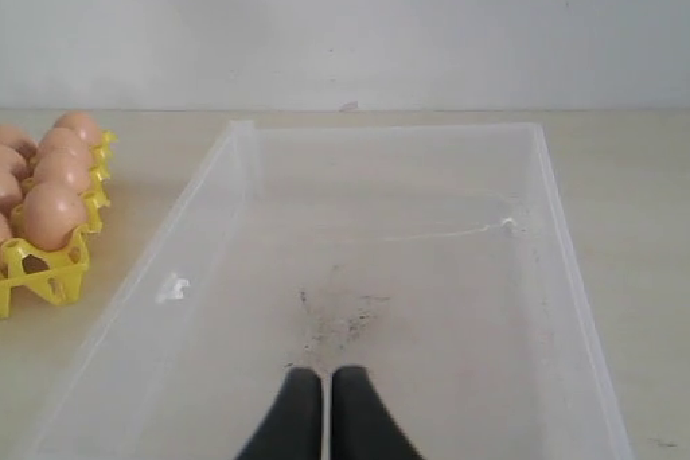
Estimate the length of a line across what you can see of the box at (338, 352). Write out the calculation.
Real size ≈ 23.9 cm
Edge pixels: (80, 354), (600, 350)
Apparent size = √((600 - 80)² + (354 - 350)²) = 520 px
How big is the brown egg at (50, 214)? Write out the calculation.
Real size ≈ 4.7 cm
Edge pixels: (28, 240), (72, 190)
Apparent size = √((72 - 28)² + (240 - 190)²) = 67 px
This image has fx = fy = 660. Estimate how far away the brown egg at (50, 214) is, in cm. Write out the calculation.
Depth = focal length · real size / apparent size = 660 · 4.7 / 67 = 46.3 cm
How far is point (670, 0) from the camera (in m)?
0.560
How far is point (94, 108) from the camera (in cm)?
80.3
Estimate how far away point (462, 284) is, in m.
0.437
